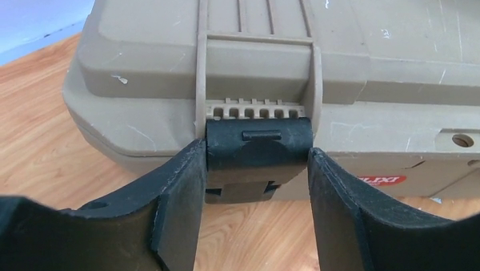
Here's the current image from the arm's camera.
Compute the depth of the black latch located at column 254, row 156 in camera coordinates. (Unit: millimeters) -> approx. 143 mm
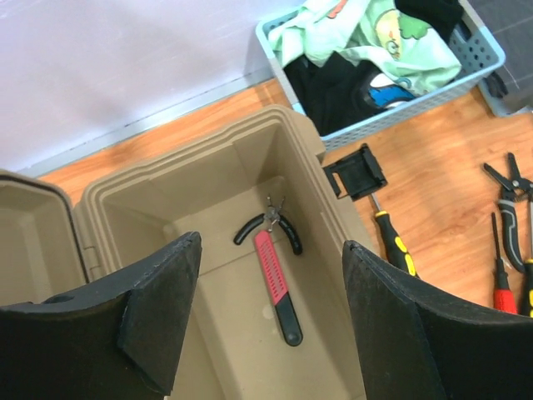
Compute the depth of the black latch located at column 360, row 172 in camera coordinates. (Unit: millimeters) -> approx. 354 mm
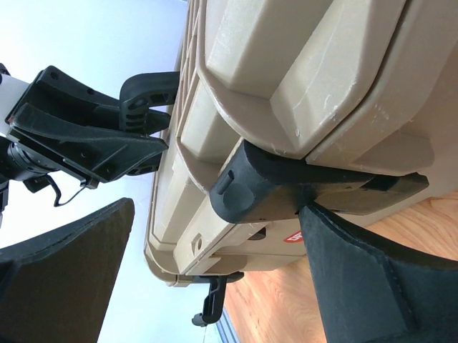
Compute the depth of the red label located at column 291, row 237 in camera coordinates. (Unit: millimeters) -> approx. 297 mm
